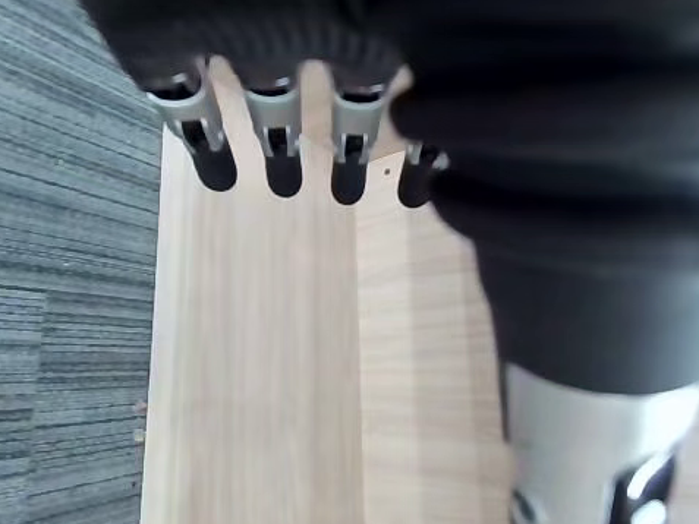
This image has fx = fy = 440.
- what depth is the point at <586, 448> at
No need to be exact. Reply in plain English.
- In camera coordinates, the point at <586, 448> has a depth of 7 cm.
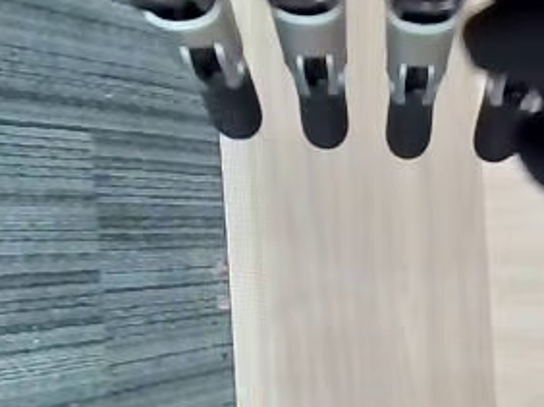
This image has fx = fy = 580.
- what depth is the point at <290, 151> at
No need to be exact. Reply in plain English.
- In camera coordinates, the point at <290, 151> has a depth of 57 cm.
